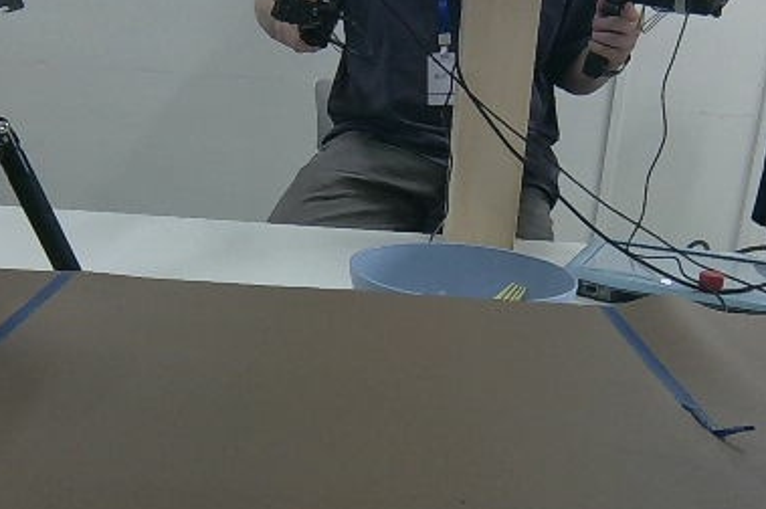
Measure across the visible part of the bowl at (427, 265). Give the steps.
Actual span ≈ 19.6 cm
Edge pixels: (350, 263), (574, 278)
Span in pixels = √((574 - 350)² + (278 - 263)²) = 225 px
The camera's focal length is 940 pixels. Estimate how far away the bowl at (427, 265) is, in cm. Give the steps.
Distance from the camera = focal length × actual span / span in pixels = 940 × 19.6 / 225 = 81.9 cm
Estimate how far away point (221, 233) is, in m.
1.270
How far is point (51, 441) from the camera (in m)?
0.430
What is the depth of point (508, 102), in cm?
124.1
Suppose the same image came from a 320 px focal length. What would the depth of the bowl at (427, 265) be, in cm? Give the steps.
Distance from the camera = focal length × actual span / span in pixels = 320 × 19.6 / 225 = 27.9 cm
